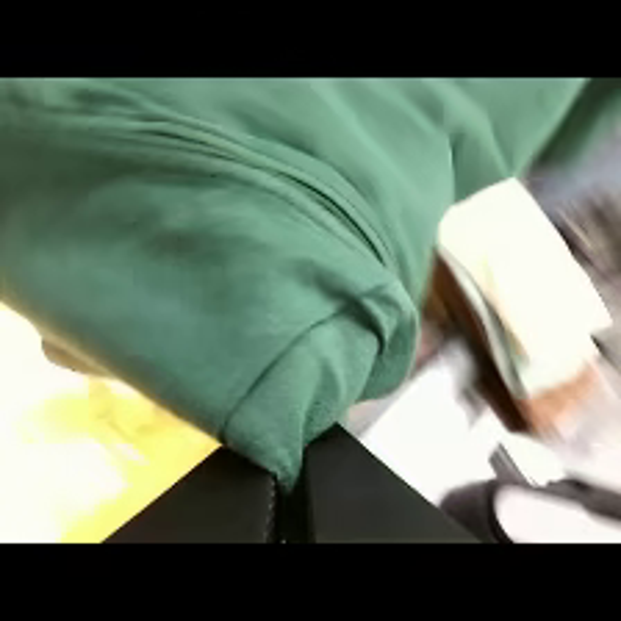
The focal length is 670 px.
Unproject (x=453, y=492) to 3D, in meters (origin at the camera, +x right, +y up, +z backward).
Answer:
(0.182, -0.191, -0.741)

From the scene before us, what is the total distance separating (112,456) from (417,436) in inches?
15.22

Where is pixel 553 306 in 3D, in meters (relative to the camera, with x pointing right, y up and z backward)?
(0.359, 0.020, -0.906)

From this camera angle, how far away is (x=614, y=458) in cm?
101.9

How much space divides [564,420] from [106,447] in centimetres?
67.1

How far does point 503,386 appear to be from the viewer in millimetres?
949

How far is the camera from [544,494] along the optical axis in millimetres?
685

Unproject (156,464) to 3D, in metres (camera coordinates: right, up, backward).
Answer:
(-0.123, -0.133, -0.615)

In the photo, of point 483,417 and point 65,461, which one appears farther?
point 483,417

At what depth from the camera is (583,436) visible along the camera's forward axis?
39.50 inches

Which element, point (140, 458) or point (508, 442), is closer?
point (140, 458)

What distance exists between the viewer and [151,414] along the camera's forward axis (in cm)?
62.6

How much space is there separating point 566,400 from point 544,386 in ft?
0.167

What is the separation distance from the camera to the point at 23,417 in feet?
1.832

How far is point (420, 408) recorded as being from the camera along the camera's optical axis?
2.747ft

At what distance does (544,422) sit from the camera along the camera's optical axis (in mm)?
940

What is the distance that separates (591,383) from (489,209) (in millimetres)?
318

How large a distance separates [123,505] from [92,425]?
0.076m

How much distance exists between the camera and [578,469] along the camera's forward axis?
95.7cm

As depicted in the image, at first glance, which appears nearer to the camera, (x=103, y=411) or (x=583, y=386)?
(x=103, y=411)

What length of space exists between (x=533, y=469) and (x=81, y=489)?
61.3 centimetres
